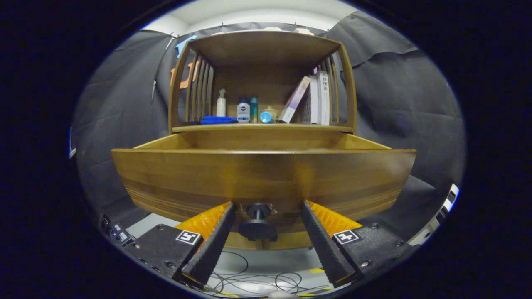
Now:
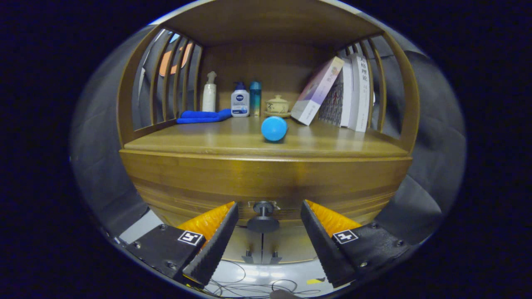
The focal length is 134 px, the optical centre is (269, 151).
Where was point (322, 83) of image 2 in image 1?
[296, 95]
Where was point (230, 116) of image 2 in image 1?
[236, 121]
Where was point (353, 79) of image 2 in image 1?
[318, 89]
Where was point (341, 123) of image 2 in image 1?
[311, 121]
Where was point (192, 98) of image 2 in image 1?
[208, 109]
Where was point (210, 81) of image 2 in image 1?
[221, 96]
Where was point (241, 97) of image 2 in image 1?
[244, 108]
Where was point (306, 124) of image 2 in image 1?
[287, 122]
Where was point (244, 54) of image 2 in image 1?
[245, 76]
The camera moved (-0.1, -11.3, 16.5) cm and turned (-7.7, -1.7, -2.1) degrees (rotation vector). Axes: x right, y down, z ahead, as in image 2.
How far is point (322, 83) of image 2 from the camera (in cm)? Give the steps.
In image 1: (296, 95)
Lens distortion: too large to triangulate
Estimated depth ≈ 25.6 cm
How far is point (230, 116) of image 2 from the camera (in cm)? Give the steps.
In image 1: (236, 121)
Lens distortion: too large to triangulate
Estimated depth ≈ 41.0 cm
